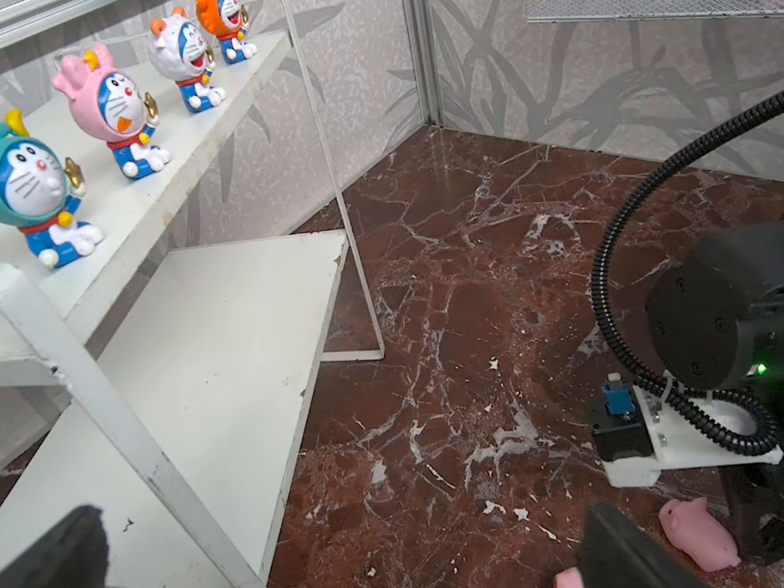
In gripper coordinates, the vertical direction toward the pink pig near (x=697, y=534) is down.
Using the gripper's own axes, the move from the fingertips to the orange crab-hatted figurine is 7.1 cm left, 7.5 cm up and 27.3 cm forward.
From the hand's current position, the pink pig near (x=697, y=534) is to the right.
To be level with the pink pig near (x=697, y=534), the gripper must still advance 16.2 cm.
